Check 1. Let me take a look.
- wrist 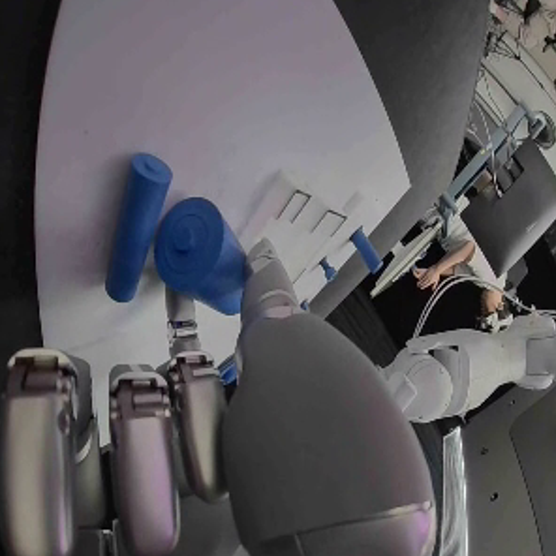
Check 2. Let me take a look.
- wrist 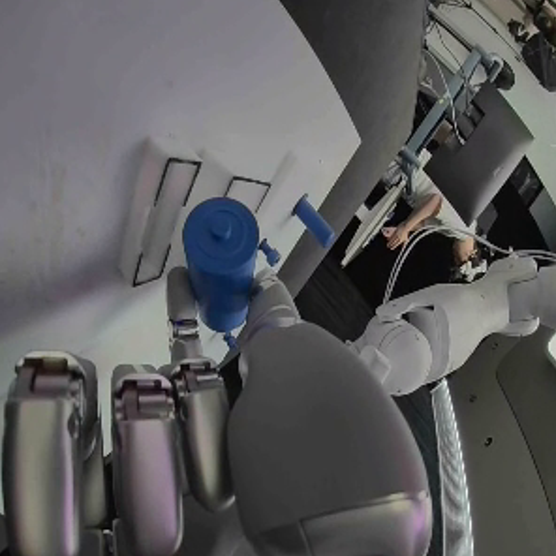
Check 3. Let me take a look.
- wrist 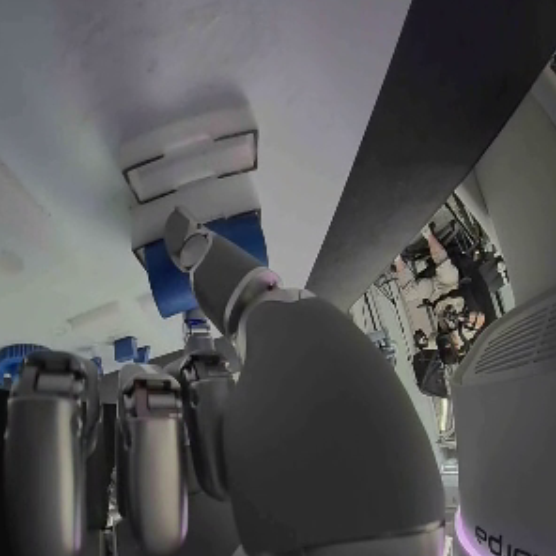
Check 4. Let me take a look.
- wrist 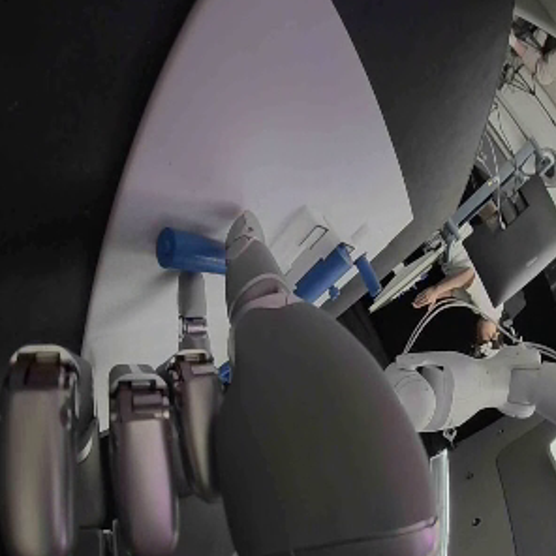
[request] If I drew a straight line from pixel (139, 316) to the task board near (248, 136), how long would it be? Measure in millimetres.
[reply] Around 104 mm, point to point.
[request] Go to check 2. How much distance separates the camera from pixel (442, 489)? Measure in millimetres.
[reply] Estimated at 1583 mm.
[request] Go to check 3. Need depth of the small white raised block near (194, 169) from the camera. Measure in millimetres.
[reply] Around 102 mm.
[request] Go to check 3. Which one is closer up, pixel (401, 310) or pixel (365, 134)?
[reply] Closer: pixel (365, 134)
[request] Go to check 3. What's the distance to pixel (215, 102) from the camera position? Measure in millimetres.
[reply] I'd say 95 mm.
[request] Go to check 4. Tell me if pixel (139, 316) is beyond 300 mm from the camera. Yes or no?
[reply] no
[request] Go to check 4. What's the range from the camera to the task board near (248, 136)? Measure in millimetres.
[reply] Estimated at 99 mm.
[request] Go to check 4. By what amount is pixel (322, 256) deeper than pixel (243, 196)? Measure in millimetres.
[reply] Pixel (322, 256) is 75 mm farther back.
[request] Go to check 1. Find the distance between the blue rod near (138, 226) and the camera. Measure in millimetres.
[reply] About 74 mm.
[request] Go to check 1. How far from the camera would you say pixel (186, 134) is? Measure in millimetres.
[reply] Estimated at 85 mm.
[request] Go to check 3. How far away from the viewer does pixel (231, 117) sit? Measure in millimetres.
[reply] Its depth is about 98 mm.
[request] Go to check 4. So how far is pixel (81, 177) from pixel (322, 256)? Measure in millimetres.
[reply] It comes to 165 mm.
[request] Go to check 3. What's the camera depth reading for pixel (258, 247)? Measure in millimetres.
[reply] Pixel (258, 247) sits about 121 mm away.
